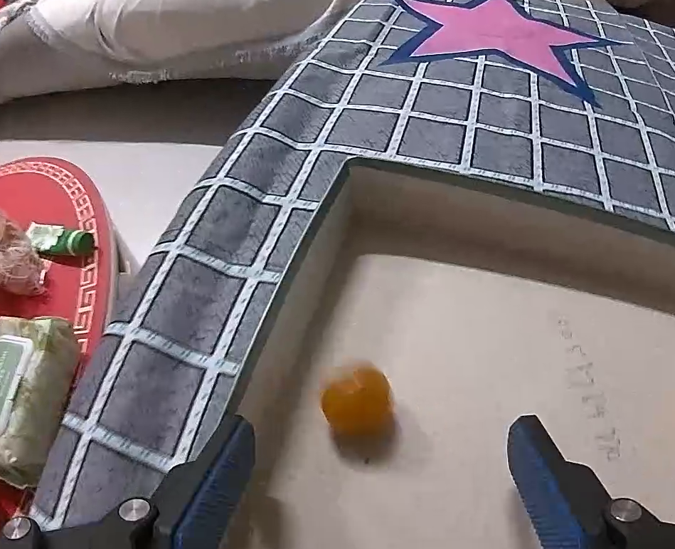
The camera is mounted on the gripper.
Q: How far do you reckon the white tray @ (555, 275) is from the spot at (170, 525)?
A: Approximately 6 inches.
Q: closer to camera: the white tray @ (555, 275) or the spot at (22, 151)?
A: The white tray @ (555, 275).
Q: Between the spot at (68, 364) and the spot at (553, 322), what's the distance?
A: Approximately 16 inches.
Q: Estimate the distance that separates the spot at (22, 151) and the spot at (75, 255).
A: Approximately 53 inches.
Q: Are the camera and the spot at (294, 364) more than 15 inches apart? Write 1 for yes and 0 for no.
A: 0
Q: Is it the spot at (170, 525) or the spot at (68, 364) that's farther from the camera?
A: The spot at (68, 364).
